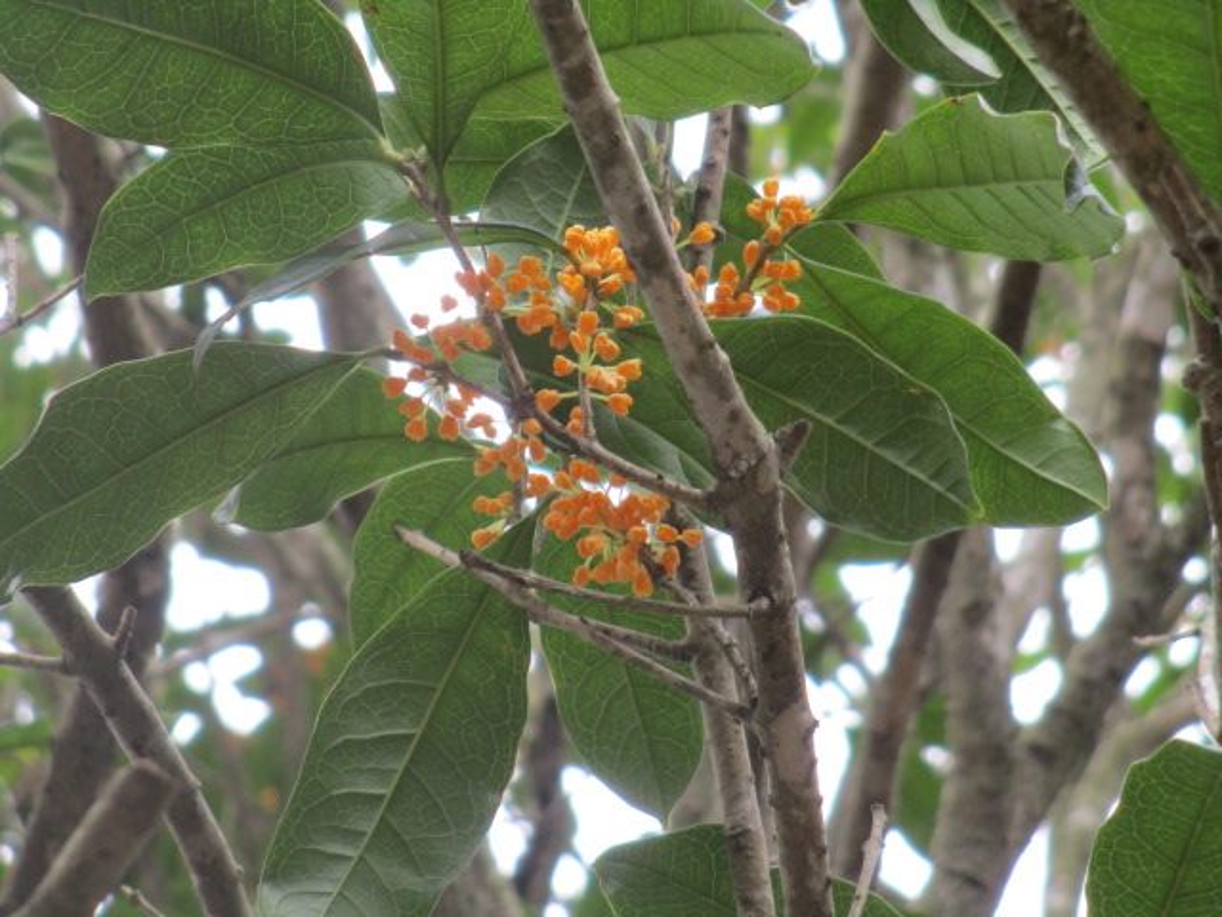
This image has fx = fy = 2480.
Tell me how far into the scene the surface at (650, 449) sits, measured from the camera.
About 578 mm.
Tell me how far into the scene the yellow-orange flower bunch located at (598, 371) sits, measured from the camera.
About 533 mm.
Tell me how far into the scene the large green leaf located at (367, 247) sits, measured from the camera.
About 552 mm.
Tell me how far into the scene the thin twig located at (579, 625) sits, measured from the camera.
About 500 mm.
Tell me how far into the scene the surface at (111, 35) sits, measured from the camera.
About 547 mm.
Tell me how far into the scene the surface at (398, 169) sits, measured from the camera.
About 572 mm.
